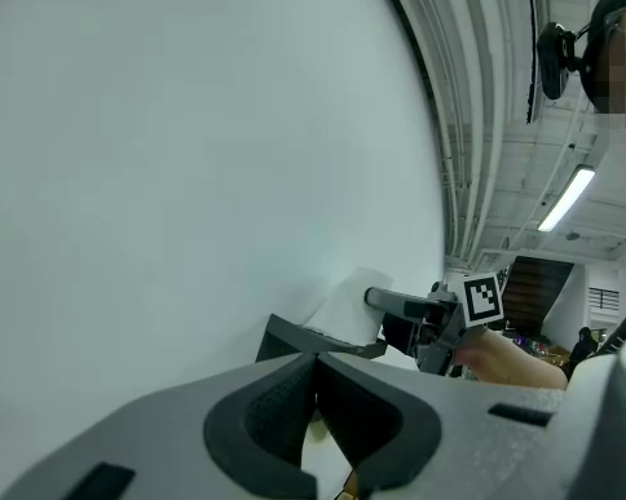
**Question:** As seen in the photo, which lies farther from the camera: the surface at 214,168 or the surface at 352,220?
**Answer:** the surface at 352,220

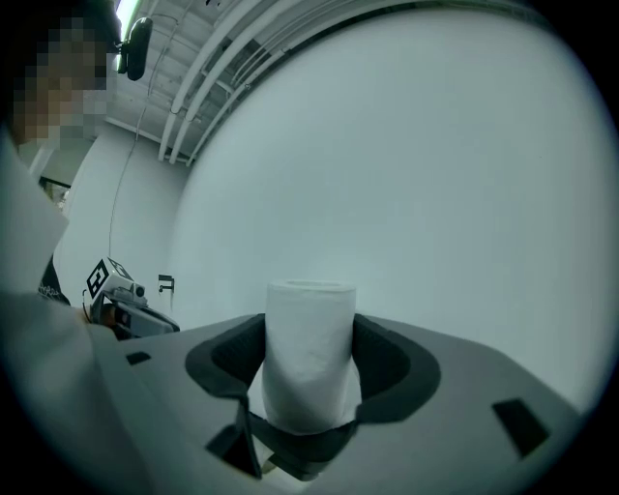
**Question:** As seen in the photo, which lies farther from the camera: the surface at 246,201 or the roll at 310,353?
**Answer:** the surface at 246,201

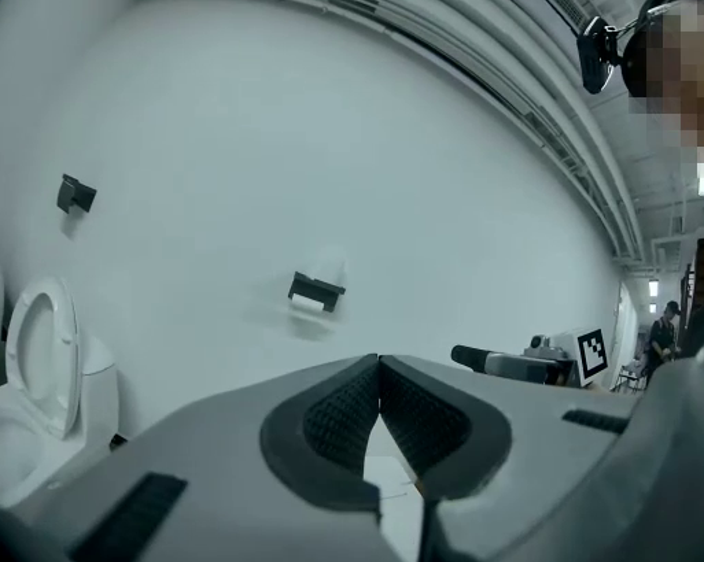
**Question:** As seen in the photo, which lies farther from the camera: the surface at 556,313 or the surface at 504,172?
**Answer:** the surface at 556,313

